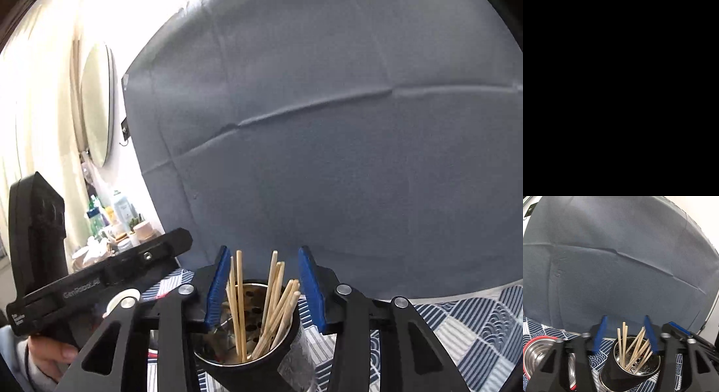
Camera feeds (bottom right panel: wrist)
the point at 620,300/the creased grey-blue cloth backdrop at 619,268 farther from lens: point at 620,300
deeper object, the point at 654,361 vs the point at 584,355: point at 654,361
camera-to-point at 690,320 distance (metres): 0.428
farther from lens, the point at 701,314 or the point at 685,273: point at 701,314
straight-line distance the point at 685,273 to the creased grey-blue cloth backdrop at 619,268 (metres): 0.265
